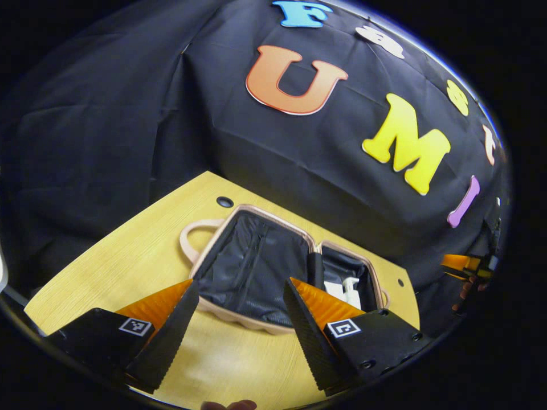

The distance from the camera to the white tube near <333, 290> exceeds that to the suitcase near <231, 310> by 7.2 in.
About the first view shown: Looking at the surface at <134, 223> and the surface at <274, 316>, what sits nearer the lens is the surface at <274, 316>.
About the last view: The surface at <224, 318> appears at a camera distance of 9.0 in.
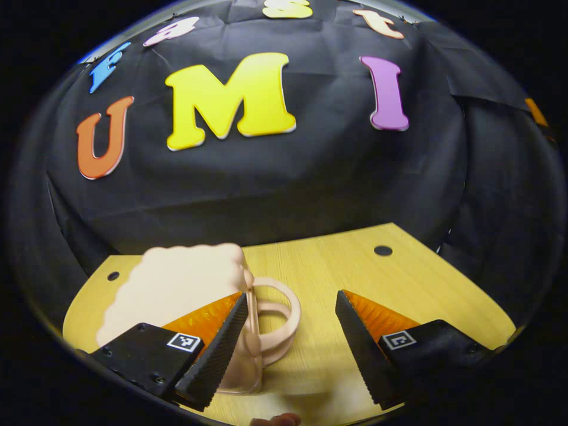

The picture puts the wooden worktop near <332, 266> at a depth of 16.7 in.
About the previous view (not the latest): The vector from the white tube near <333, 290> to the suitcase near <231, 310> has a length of 11.5 in.
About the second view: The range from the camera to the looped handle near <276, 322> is 11.3 in.
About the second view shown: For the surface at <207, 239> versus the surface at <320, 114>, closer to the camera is the surface at <320, 114>.
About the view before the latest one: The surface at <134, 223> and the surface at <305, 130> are 20.8 in apart.
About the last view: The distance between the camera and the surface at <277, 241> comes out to 21.1 in.
